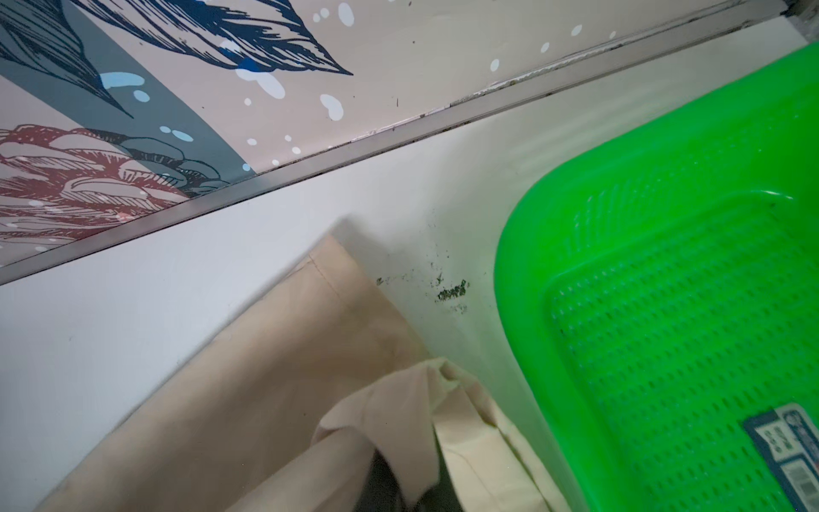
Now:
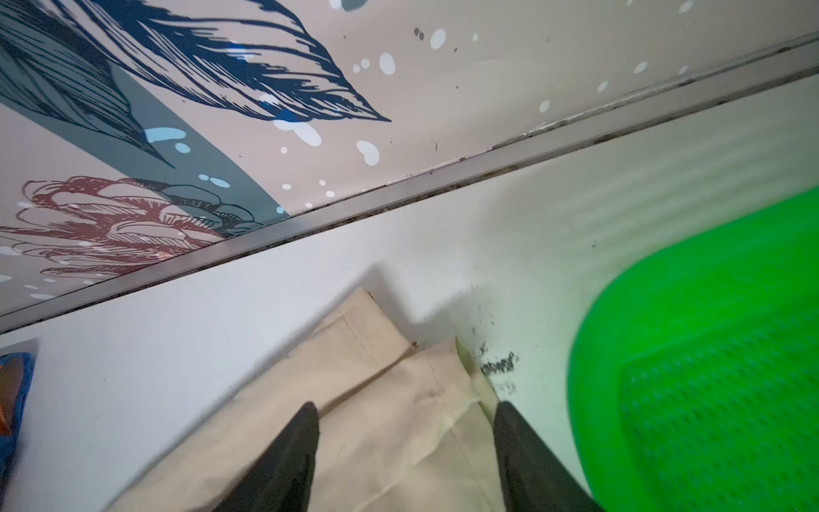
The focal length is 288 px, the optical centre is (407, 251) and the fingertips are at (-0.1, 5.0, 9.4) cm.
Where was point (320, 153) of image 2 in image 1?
[284, 106]
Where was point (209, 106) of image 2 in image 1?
[168, 51]
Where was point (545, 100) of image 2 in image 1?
[495, 59]
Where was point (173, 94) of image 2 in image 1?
[129, 35]
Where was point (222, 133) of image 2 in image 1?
[183, 81]
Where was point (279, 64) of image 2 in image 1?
[239, 8]
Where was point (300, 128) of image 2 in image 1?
[264, 78]
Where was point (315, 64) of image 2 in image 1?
[276, 10]
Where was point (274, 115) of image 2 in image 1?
[236, 63]
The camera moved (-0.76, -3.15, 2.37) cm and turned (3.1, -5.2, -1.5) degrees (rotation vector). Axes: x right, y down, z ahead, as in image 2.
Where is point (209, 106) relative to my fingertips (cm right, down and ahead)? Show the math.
Same point in image 1: (168, 51)
Lens distortion: small, but non-square pixels can throw off triangulation
Depth ≈ 21.2 cm
Right of the camera ≈ -14.7 cm
Down from the camera ≈ -10.0 cm
Offset = (right, down, depth) - fingertips = (-14.7, -10.0, 21.2) - (-0.1, 5.0, 9.4) = (-14.6, -15.0, 11.8) cm
Would closing now pinch that exact spot? no
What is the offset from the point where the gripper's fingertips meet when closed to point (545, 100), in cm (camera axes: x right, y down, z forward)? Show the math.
Same point in image 1: (495, 59)
Lens distortion: small, but non-square pixels can throw off triangulation
Depth ≈ 25.4 cm
Right of the camera ≈ 12.2 cm
Down from the camera ≈ -12.5 cm
Offset = (right, down, depth) - fingertips = (12.2, -12.5, 25.4) - (-0.1, 5.0, 9.4) = (12.3, -17.5, 16.0) cm
Would closing now pinch that exact spot? no
